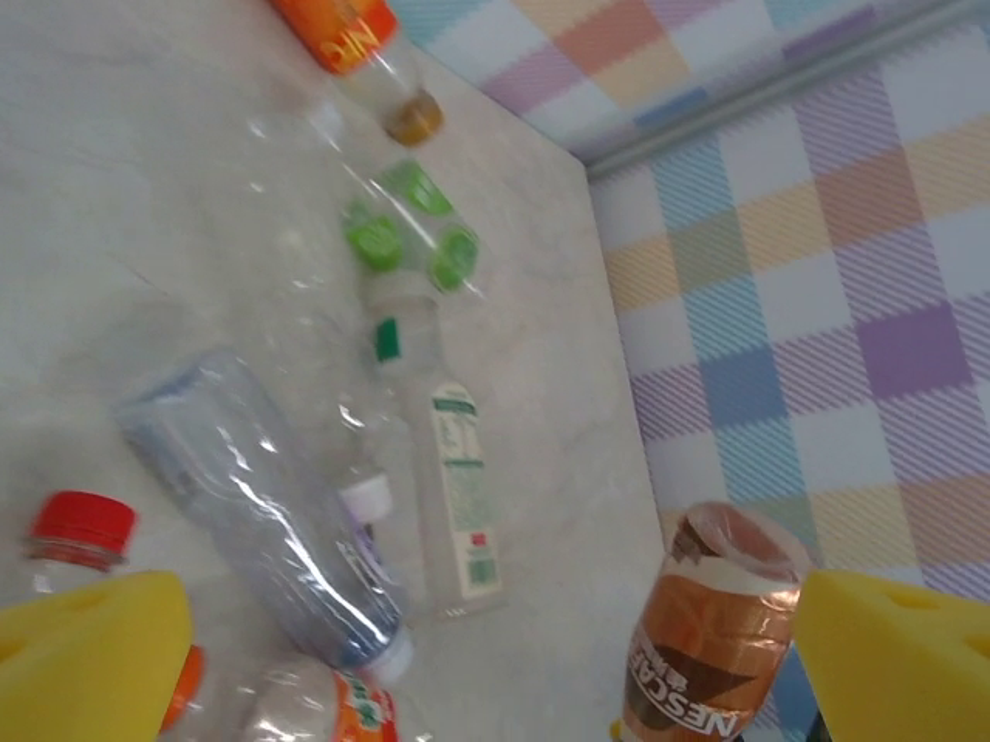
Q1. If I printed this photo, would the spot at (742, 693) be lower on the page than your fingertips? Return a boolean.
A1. True.

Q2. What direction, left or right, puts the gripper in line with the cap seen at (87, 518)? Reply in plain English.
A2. To bring the tool in line with the cap seen at (87, 518), nudge it left.

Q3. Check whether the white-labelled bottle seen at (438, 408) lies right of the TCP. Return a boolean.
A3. false

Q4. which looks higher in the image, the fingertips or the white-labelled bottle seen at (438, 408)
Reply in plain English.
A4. The white-labelled bottle seen at (438, 408) is higher in the image.

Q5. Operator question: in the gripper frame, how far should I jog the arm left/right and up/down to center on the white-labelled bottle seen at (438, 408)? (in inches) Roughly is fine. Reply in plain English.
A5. To center the white-labelled bottle seen at (438, 408) on the tool axis, the gripper moves 1 inch left and 4 inches down.

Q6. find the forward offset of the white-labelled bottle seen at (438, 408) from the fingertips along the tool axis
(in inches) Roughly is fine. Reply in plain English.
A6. The along-axis distance from the fingertips to the white-labelled bottle seen at (438, 408) works out to 9 inches.

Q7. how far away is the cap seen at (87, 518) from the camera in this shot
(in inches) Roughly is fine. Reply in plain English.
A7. Along the camera's viewing axis, the cap seen at (87, 518) is 8 inches out.

